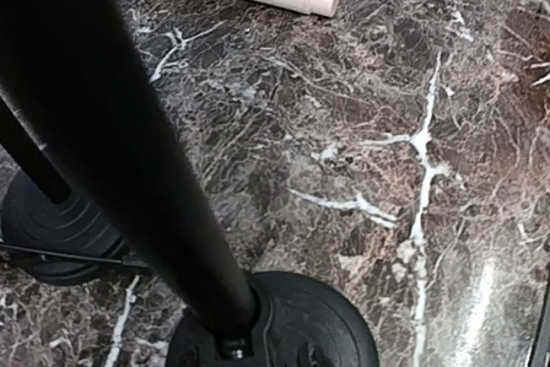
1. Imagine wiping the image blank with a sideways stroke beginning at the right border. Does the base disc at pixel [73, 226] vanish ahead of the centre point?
no
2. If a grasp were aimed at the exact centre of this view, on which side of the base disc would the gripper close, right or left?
right
